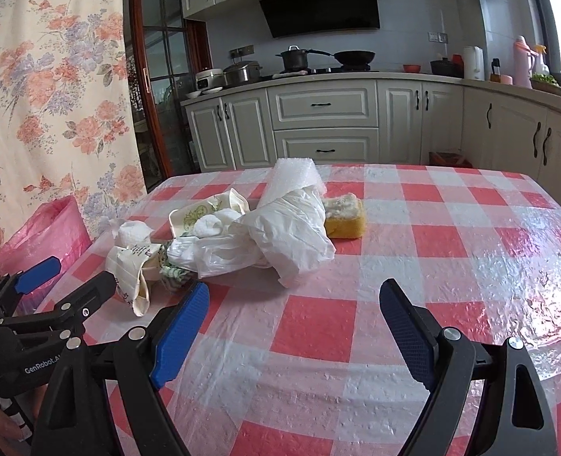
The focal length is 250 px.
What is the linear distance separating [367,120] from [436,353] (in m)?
1.623

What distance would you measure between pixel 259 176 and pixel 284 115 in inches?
52.77

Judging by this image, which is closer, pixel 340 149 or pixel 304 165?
pixel 304 165

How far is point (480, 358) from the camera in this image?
53 millimetres

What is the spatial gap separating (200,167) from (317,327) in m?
2.155

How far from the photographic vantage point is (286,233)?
188 millimetres

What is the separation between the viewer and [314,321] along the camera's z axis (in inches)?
7.09

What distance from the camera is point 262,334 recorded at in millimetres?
178

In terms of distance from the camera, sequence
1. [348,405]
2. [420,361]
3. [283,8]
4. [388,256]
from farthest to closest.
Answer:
[283,8] → [388,256] → [348,405] → [420,361]

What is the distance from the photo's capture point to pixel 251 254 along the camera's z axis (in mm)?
199

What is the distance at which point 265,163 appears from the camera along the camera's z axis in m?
1.859

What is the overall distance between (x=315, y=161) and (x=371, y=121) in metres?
0.497

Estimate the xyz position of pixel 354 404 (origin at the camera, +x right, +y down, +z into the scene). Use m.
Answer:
(0.044, 0.110, 0.119)

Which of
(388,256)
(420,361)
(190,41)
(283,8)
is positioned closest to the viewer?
(420,361)

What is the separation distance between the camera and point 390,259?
0.218 m

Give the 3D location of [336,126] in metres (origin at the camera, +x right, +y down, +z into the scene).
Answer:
(0.364, -0.675, 1.511)

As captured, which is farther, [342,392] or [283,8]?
[283,8]

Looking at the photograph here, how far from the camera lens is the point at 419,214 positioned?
0.880 ft

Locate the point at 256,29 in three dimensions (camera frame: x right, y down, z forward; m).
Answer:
(-0.244, -1.778, 1.691)

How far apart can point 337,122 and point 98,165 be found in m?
1.400

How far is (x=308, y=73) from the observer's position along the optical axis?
1.452 metres

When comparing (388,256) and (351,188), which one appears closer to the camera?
(388,256)

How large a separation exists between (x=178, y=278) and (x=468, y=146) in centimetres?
163.5
